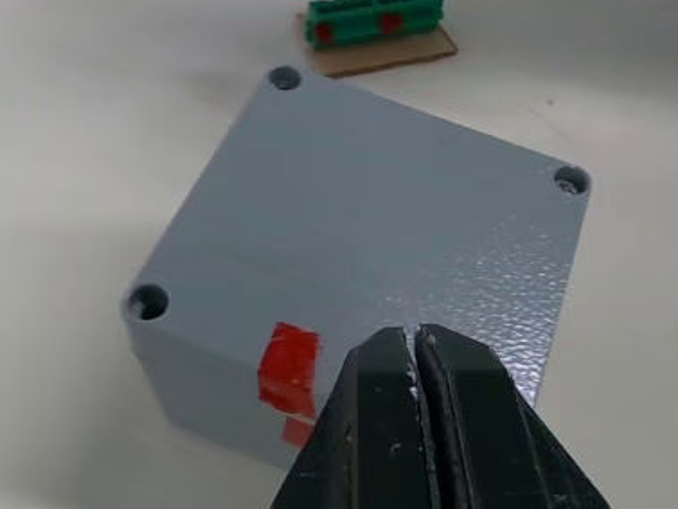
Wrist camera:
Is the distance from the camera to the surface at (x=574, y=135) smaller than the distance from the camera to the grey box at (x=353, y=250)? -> No.
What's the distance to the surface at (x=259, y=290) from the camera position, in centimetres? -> About 13.0 cm.
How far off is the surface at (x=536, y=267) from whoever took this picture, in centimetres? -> About 13.8 cm.
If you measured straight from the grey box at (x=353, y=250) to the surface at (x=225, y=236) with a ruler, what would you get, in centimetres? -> About 2.4 cm.
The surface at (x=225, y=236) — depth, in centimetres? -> About 13.5 cm.
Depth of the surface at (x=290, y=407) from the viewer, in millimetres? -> About 128 mm.
